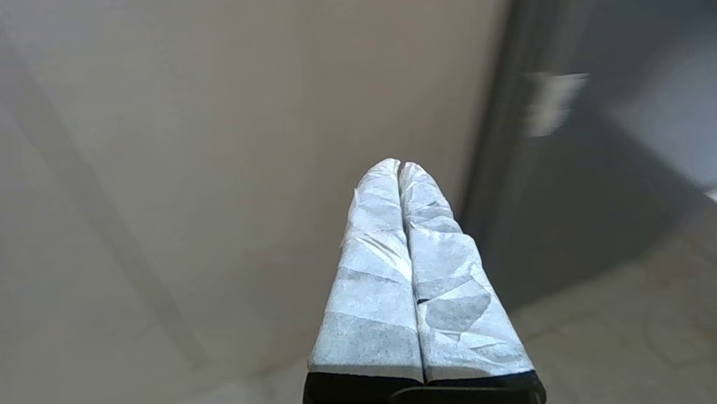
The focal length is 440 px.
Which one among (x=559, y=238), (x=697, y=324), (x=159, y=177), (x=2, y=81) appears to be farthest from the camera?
(x=697, y=324)

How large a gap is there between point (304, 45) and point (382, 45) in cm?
9.6

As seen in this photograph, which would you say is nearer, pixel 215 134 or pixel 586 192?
pixel 215 134

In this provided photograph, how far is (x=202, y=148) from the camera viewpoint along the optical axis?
58.1 centimetres

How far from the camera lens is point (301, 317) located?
3.104ft

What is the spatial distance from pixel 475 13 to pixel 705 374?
41.22 inches

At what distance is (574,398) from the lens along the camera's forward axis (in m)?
0.99

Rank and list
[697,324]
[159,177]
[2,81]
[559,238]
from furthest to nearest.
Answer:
[697,324], [559,238], [159,177], [2,81]

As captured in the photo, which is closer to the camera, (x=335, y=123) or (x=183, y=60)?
(x=183, y=60)

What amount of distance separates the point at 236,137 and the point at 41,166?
239 millimetres

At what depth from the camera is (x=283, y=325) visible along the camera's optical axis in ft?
3.09

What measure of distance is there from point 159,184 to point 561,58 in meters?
0.55

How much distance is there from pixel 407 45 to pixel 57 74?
1.293 ft

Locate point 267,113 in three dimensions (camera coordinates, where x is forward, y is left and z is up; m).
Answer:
(0.565, 0.118, 0.114)

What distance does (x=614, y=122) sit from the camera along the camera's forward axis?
1.994 ft

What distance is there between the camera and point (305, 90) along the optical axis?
0.55m

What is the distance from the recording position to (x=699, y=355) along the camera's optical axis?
105.5 centimetres

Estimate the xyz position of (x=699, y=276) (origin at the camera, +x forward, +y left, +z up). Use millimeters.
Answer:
(1148, -900, -195)

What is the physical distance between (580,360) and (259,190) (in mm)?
886

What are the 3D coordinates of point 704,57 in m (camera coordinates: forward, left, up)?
(0.559, -0.444, 0.186)

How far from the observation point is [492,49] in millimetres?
573

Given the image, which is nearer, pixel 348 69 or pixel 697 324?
pixel 348 69

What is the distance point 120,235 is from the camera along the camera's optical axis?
0.66 meters
